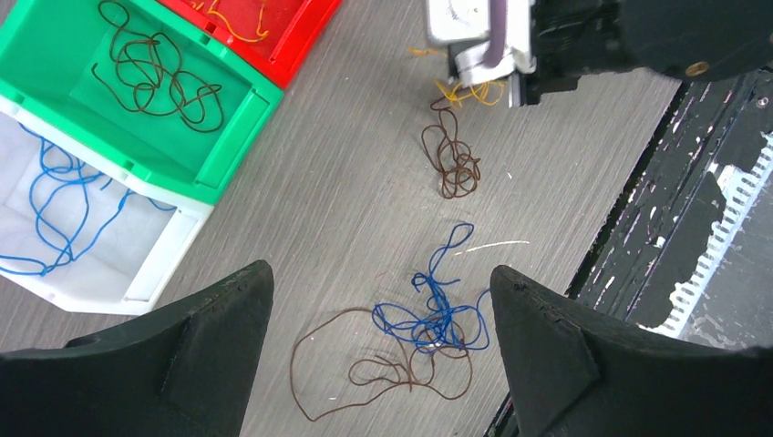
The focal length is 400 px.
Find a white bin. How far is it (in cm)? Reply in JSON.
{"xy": [111, 282], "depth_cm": 35.8}
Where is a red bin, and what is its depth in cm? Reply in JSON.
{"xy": [269, 29], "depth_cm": 36.6}
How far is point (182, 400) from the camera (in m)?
0.08
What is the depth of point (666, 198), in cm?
41.5
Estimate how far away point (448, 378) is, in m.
0.42
